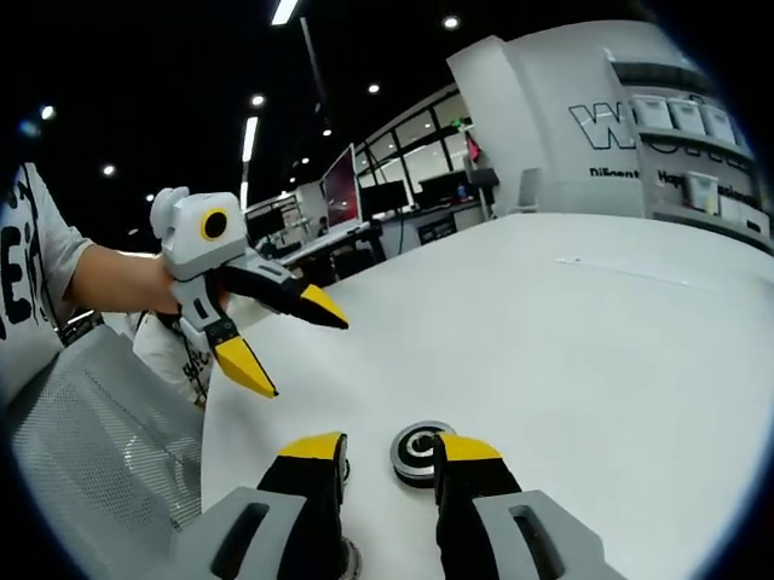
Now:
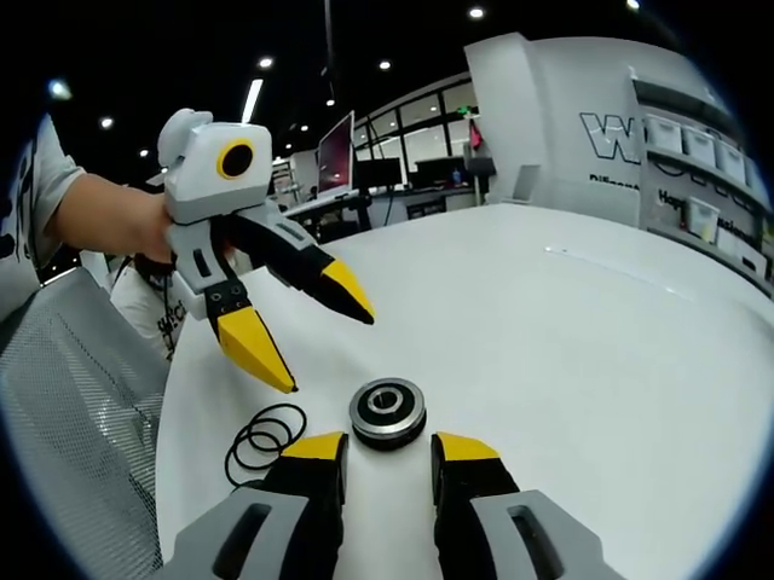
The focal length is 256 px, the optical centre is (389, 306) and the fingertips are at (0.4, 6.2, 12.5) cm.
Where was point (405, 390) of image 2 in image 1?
[437, 431]
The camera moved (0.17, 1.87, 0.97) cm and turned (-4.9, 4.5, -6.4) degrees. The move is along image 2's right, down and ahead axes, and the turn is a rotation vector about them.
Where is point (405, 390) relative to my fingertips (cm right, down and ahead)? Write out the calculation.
Same point in image 1: (437, 431)
Lens distortion: too large to triangulate
Depth by eye ≈ 13.7 cm
Right of the camera ≈ 0.9 cm
Down from the camera ≈ 4.7 cm
Offset = (right, down, depth) − fingertips = (0.9, 4.7, 13.7) − (0.4, 6.2, 12.5) = (0.5, -1.5, 1.2) cm
If I closed now, would that point be between the fingertips? maybe
